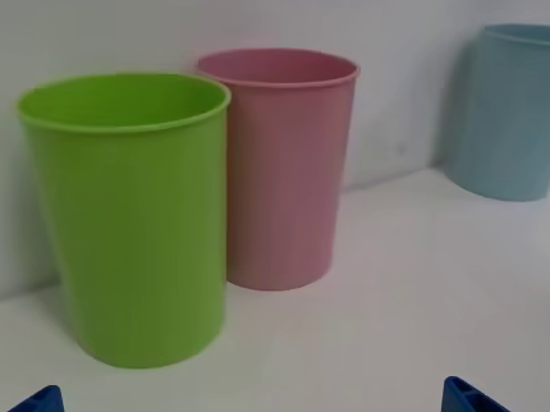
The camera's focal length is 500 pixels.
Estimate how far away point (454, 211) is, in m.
0.707
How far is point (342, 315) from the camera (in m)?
0.513
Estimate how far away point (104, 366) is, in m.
0.446
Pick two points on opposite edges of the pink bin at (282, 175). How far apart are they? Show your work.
True span ≈ 26.6 cm
Edge pixels: (276, 49), (276, 291)
Span in the image = 291 − 49 = 242 px
